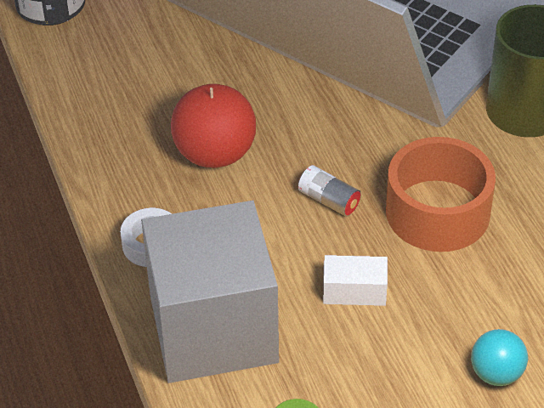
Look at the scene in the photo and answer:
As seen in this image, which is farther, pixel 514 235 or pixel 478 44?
pixel 478 44

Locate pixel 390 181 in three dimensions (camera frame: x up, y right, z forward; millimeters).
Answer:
(19, 101, 1242)

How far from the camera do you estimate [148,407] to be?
1.154 metres

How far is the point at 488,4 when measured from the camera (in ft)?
4.760

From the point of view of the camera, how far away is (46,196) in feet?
7.421

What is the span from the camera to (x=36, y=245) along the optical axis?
2196 millimetres

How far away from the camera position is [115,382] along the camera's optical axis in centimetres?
202.5

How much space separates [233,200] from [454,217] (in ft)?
0.661

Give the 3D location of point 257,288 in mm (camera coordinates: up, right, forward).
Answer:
(-64, -11, 1099)

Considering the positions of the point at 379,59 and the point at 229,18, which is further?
the point at 229,18

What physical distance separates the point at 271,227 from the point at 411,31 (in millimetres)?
214

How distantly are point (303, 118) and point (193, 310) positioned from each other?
319 millimetres

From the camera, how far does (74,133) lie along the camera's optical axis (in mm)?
1354

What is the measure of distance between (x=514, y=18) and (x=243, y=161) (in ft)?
0.911

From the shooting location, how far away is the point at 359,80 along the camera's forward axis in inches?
53.51

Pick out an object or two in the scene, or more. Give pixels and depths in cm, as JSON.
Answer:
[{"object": "box", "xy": [212, 291], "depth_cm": 109.8}, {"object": "battery", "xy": [329, 190], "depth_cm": 126.9}]

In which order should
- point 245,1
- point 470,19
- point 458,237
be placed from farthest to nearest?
point 470,19 → point 245,1 → point 458,237

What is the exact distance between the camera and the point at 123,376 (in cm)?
203.1
